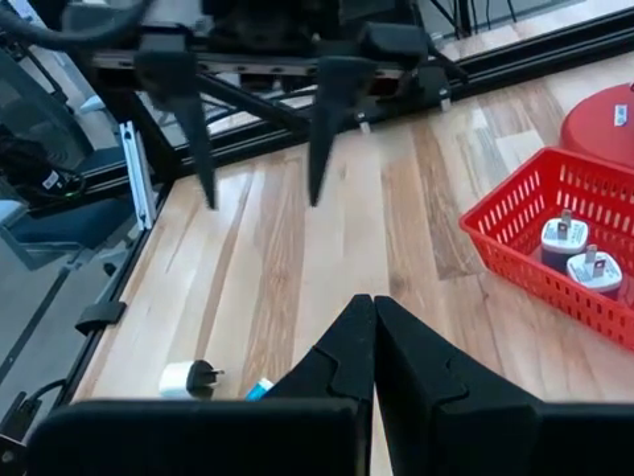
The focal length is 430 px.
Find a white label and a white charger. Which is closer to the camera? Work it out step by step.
White label: at (618, 106), depth ≈ 40.5 cm
White charger: at (565, 230), depth ≈ 30.4 cm
Comparison: 30.4 < 40.5
Closer to the camera: white charger
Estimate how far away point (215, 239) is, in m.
0.519
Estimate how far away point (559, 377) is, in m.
0.284
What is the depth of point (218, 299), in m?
0.446
